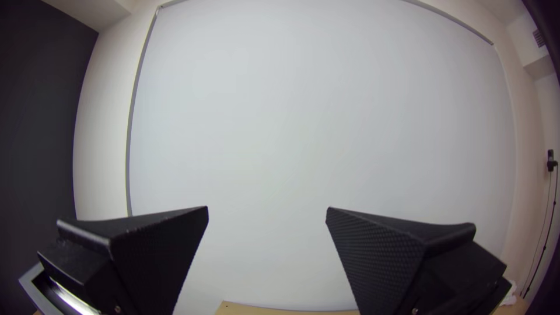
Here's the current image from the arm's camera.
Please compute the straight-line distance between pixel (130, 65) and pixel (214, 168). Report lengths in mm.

about 693 mm

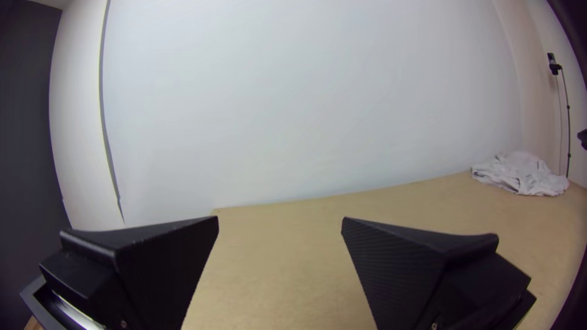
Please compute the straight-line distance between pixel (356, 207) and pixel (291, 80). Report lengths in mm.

about 357 mm

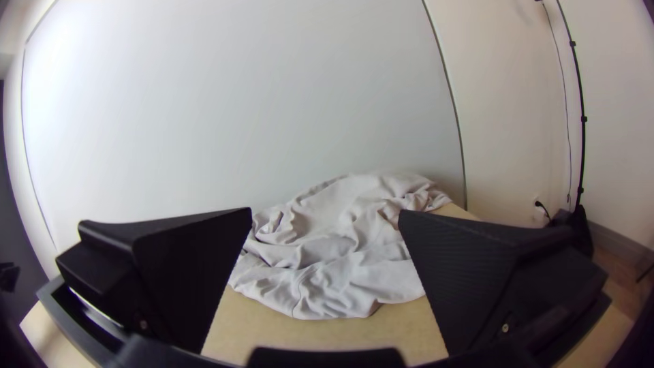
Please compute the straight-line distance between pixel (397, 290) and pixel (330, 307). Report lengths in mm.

about 76 mm

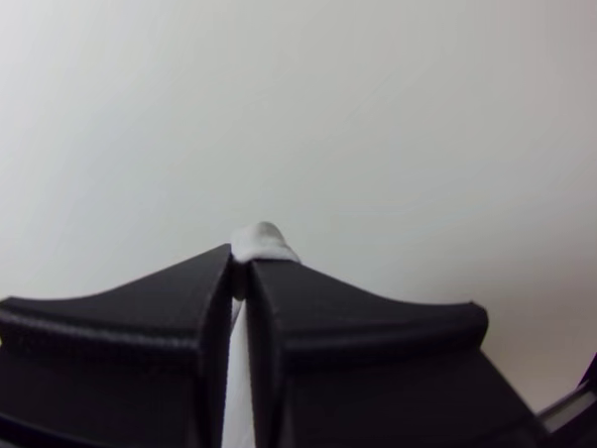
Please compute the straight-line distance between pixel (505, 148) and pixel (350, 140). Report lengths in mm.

about 181 mm

